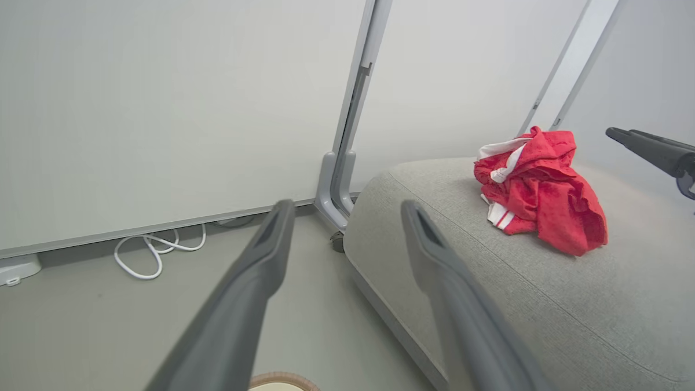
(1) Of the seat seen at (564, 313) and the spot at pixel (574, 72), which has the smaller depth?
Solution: seat seen at (564, 313)
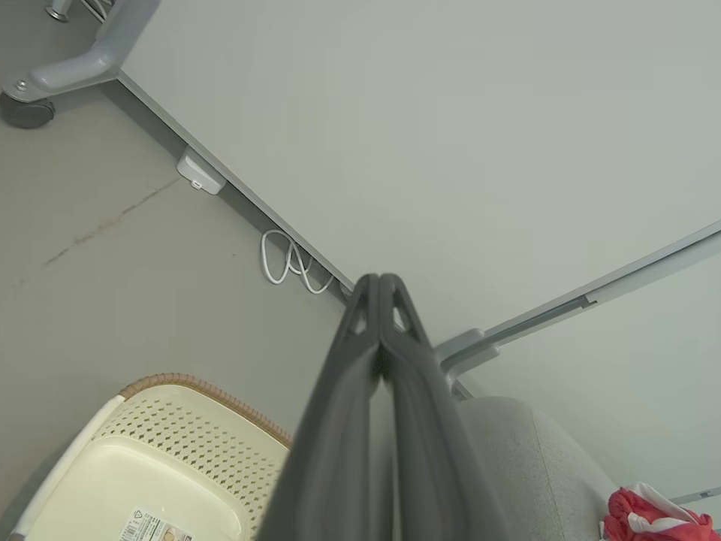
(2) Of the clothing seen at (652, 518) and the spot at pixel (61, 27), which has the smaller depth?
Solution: clothing seen at (652, 518)
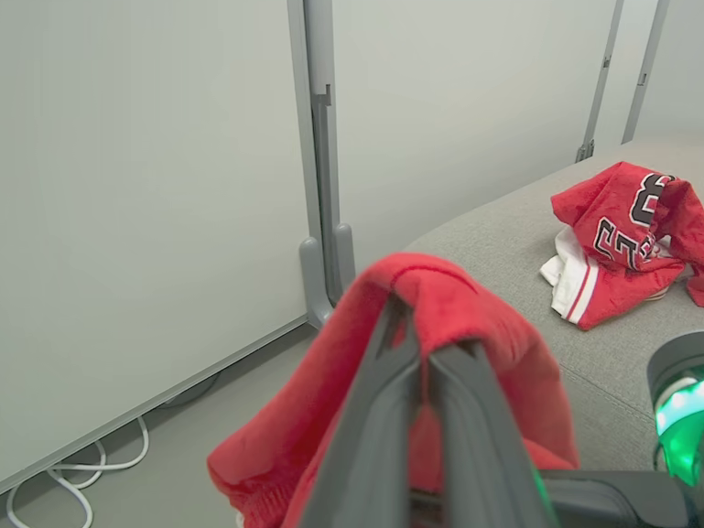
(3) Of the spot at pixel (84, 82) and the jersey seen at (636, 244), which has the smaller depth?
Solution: jersey seen at (636, 244)
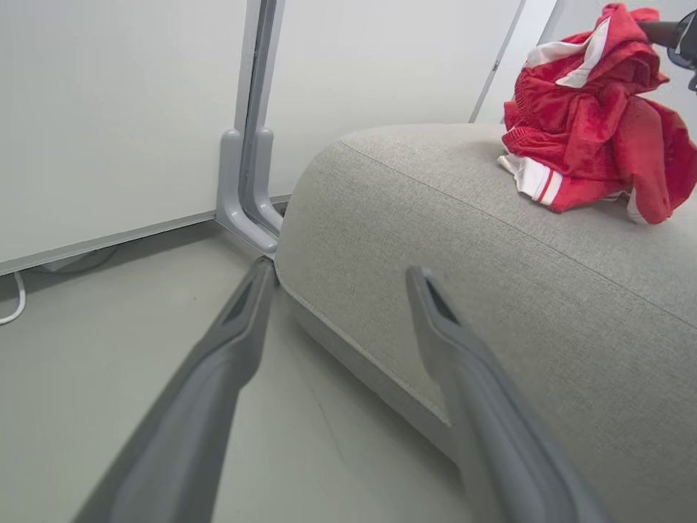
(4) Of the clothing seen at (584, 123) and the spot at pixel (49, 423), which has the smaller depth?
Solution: clothing seen at (584, 123)
